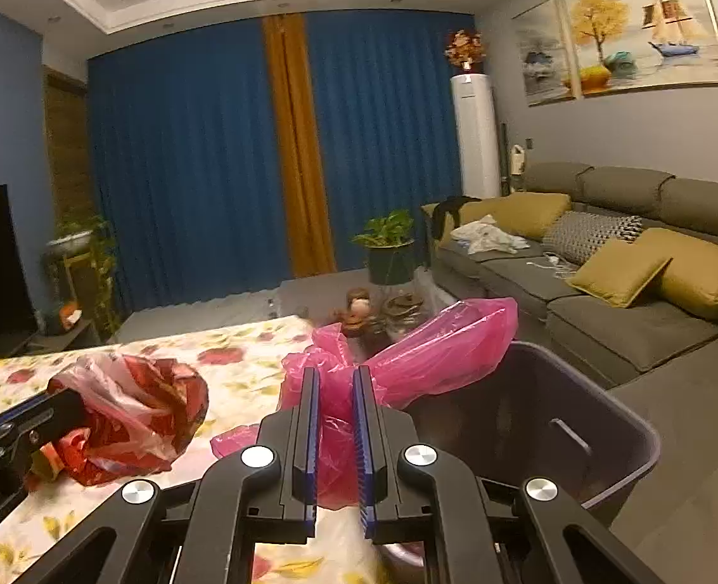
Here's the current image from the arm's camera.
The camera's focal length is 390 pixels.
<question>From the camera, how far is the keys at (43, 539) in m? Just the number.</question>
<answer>No keys in this image.</answer>
<question>What's the range from the camera to the surface at (465, 452) in m? Just the number.</question>
<answer>0.42</answer>
<question>At which pixel can you see the grey bin, and how far away, in m?</question>
<answer>(623, 429), 0.26 m</answer>
<question>Who's closer to the camera, the surface at (644, 447) or the surface at (405, 179)?</question>
<answer>surface at (644, 447)</answer>
<question>What's the camera's distance to the pink plastic bag at (439, 343) in m? Just the number.</question>
<answer>0.15</answer>
